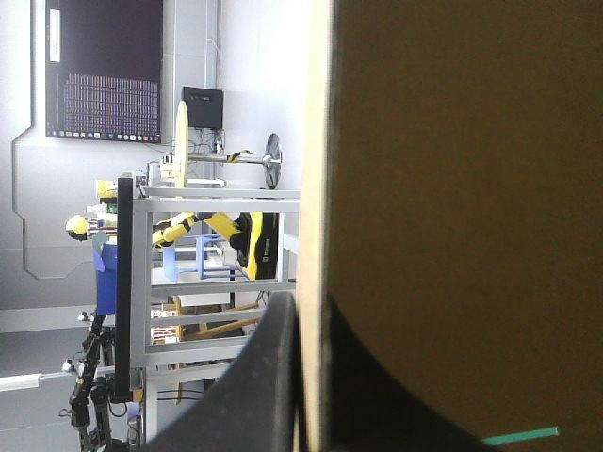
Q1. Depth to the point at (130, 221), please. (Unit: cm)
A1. 149.4 cm

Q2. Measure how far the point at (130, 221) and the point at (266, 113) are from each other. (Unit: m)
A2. 2.215 m

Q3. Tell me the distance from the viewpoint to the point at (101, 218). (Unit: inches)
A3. 92.5 in

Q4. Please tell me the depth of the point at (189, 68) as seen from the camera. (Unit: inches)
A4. 191.5 in

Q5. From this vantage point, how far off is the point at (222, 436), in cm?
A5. 6.2 cm

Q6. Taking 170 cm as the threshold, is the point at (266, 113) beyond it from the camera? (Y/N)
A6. Y

